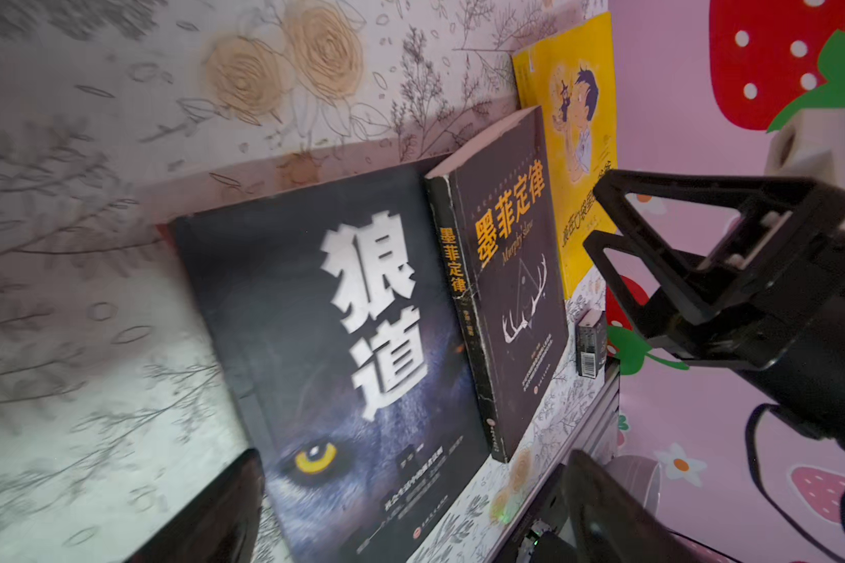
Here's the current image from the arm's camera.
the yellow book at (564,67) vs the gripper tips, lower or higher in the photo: Higher.
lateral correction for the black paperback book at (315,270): Left.
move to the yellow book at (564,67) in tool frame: Right: 12.1 centimeters, then up: 9.8 centimeters, then forward: 25.9 centimeters.
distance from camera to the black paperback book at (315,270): 14.7 centimeters.
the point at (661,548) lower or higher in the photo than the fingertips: Lower.
